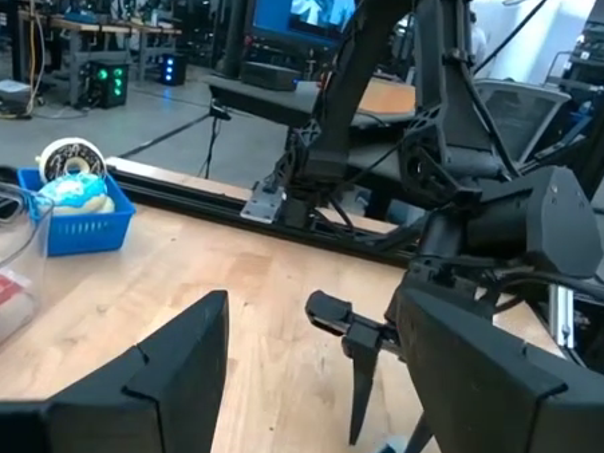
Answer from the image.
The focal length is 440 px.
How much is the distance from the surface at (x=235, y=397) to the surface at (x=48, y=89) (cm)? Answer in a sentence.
The surface at (x=235, y=397) and the surface at (x=48, y=89) are 465.3 centimeters apart.

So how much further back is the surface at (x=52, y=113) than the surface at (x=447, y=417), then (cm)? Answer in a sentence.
Behind the surface at (x=447, y=417), at a greater camera distance, sits the surface at (x=52, y=113), by 371.5 centimeters.

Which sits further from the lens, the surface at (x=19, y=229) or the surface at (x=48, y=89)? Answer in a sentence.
Measured from the camera, the farther of the surface at (x=48, y=89) and the surface at (x=19, y=229) is the surface at (x=48, y=89).

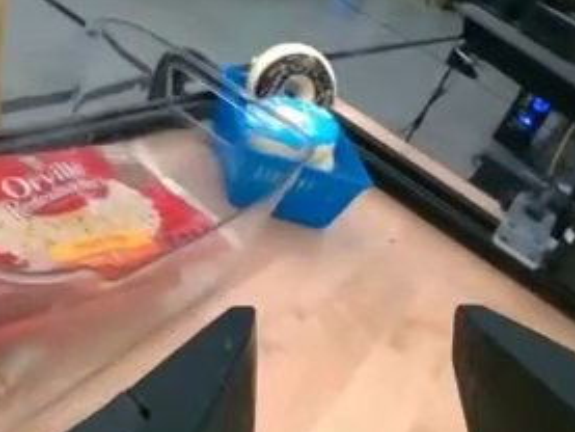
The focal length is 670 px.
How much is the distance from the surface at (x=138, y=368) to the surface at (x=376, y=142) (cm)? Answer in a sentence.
The surface at (x=138, y=368) and the surface at (x=376, y=142) are 46.5 centimeters apart.

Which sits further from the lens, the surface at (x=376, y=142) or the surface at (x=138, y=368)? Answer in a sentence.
Measured from the camera, the farther of the surface at (x=138, y=368) and the surface at (x=376, y=142) is the surface at (x=376, y=142).

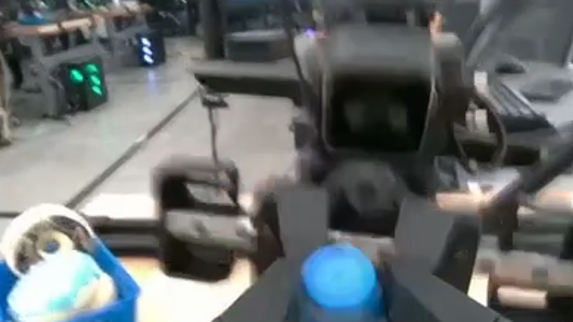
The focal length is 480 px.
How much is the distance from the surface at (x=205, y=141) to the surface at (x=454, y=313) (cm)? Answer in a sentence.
The surface at (x=205, y=141) and the surface at (x=454, y=313) are 351.3 centimeters apart.

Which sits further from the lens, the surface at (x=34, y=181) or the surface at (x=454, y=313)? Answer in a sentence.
Measured from the camera, the farther of the surface at (x=454, y=313) and the surface at (x=34, y=181) is the surface at (x=34, y=181).

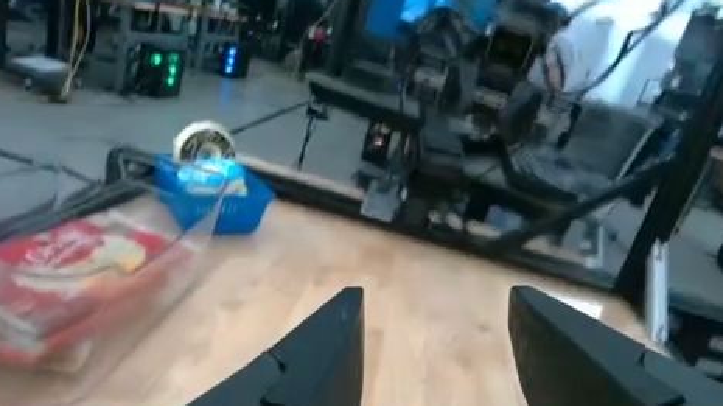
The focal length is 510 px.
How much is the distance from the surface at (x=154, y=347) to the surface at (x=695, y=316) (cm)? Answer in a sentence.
The surface at (x=154, y=347) and the surface at (x=695, y=316) are 76.5 centimeters apart.

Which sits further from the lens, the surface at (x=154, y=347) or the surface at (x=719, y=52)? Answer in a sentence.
Measured from the camera, the farther of the surface at (x=719, y=52) and the surface at (x=154, y=347) is the surface at (x=719, y=52).

